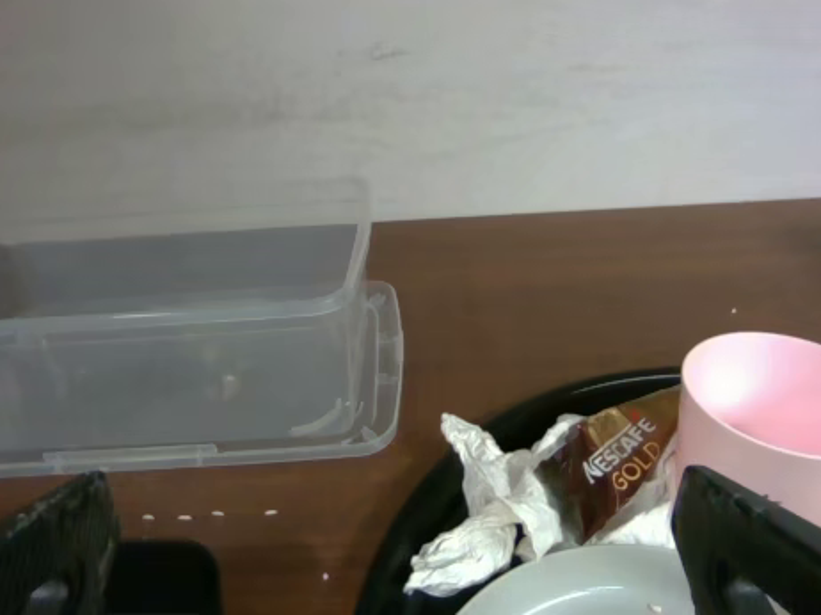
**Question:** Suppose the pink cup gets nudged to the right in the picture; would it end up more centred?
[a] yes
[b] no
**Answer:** b

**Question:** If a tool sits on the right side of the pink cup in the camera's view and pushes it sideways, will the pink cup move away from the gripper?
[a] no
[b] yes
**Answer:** a

